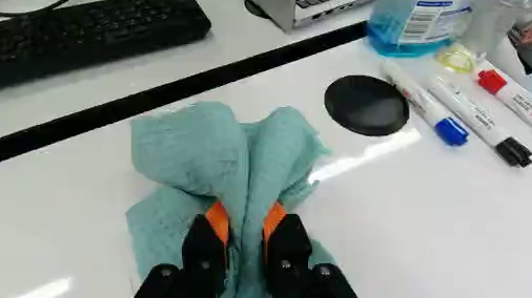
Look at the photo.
Prompt: Locate the black-capped marker with one point. Write 'skip' for anything that's not in the picture.
Response: (472, 115)

Prompt: In this picture, how far from the camera is the red-capped marker at (527, 104)? [millimetres] Just the number. Write 'skip' for anything that's not in the picture.
Response: 256

Prompt: Locate a blue-capped marker with one point. Write 'skip' for anything that's not in the picture.
Response: (418, 98)

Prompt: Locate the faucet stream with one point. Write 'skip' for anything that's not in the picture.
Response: skip

